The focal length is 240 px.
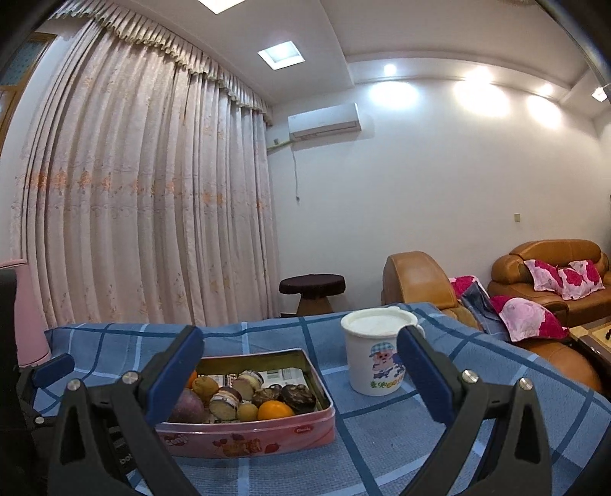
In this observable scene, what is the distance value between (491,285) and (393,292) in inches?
54.70

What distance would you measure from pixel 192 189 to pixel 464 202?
2505 millimetres

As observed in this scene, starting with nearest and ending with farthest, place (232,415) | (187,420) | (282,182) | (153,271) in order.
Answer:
(187,420)
(232,415)
(153,271)
(282,182)

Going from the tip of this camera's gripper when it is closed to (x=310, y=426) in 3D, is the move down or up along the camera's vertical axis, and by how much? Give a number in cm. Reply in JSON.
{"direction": "down", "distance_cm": 11.3}

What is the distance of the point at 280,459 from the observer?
0.161 metres

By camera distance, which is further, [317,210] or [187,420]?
[317,210]

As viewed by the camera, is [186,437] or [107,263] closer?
[186,437]

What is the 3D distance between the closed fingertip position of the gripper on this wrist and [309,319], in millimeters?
287

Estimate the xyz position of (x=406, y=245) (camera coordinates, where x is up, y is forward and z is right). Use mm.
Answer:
(169, 2239, 1113)

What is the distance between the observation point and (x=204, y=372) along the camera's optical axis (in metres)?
0.299

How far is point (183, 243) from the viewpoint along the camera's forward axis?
4.735ft

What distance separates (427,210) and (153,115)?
2.533 meters

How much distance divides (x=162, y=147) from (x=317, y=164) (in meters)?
1.690

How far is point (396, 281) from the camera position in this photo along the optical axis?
4.012ft

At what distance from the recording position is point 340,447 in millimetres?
172

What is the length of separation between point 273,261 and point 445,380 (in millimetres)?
2552

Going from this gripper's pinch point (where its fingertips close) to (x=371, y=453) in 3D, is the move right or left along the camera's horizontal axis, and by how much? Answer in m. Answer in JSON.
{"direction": "right", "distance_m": 0.067}

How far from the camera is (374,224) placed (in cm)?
233.2

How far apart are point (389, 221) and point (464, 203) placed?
86.9 cm

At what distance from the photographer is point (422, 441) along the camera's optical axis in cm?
15.3

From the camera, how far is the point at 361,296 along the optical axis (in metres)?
2.479

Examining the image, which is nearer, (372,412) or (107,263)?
(372,412)

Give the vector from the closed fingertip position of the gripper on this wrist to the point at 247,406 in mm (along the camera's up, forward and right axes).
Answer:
(-124, 89, -58)

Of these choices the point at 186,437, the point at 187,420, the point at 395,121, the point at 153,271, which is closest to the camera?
the point at 186,437

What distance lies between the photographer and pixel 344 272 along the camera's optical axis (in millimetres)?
2520

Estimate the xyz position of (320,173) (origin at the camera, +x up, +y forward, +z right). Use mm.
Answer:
(982, 2465, 250)

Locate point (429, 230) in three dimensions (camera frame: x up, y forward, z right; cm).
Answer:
(32.0, 211.5, 134.4)
